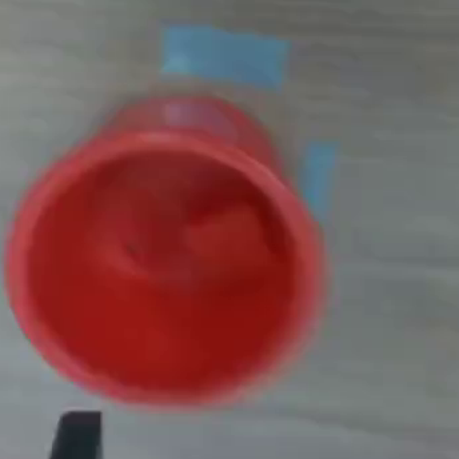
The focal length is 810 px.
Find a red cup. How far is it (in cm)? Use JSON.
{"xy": [164, 250], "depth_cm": 31.3}
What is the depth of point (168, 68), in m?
0.29
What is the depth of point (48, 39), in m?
0.29
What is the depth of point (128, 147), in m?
0.23
